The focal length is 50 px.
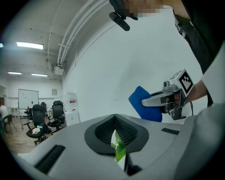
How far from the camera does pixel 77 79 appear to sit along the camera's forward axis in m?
1.108

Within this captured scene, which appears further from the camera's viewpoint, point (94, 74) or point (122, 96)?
point (94, 74)

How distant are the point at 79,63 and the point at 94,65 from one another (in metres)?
0.717

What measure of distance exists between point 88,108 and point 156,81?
0.932 m

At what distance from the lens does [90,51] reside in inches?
32.82

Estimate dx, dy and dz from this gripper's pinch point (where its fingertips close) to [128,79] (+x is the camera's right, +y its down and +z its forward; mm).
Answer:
(119, -135, 314)

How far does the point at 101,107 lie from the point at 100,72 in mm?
433

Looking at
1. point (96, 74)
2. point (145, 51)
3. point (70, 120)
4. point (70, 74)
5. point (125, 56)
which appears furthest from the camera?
point (70, 74)

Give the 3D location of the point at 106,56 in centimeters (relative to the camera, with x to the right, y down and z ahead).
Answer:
(-8.2, -40.0, 58.5)

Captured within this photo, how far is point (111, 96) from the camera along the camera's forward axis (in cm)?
51.8

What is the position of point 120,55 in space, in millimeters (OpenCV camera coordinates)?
(73, -336, 473)

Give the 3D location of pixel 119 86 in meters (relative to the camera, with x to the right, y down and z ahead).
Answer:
(0.057, -0.025, 0.471)

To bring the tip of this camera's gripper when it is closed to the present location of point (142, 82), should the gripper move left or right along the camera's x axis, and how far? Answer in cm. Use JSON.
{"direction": "right", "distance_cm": 20.7}

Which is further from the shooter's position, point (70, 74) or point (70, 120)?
point (70, 74)

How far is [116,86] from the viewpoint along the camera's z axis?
0.487m

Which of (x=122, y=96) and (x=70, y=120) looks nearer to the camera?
(x=122, y=96)

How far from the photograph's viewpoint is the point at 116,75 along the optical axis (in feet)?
1.610

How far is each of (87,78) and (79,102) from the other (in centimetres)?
56.0

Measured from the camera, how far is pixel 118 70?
1.581 feet

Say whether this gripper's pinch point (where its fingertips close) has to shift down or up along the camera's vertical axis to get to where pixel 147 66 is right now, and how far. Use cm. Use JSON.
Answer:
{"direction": "up", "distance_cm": 22.4}

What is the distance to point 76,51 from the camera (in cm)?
146.5

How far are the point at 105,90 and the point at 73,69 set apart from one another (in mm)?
1573

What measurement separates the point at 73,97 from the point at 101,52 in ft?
3.712

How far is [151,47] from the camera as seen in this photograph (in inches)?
12.08

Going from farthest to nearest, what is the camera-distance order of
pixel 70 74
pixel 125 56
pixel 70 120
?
1. pixel 70 74
2. pixel 70 120
3. pixel 125 56

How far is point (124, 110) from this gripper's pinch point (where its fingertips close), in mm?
359

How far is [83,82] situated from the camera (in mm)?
906
